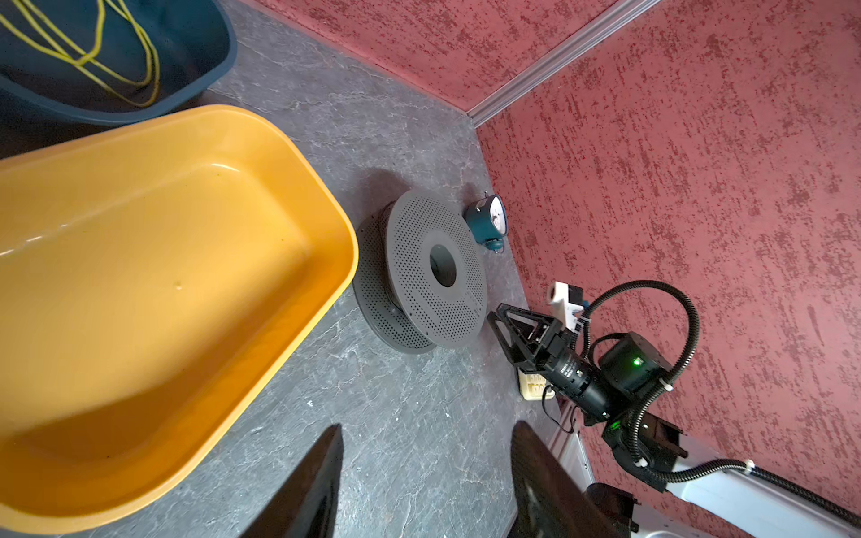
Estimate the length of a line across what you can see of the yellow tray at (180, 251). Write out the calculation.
True span ≈ 21.3 cm
Edges: (178, 113), (178, 482)
Apparent span = 482 - 113 = 369 px
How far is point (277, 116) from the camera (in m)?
0.343
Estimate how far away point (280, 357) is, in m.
0.214
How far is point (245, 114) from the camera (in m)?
0.243
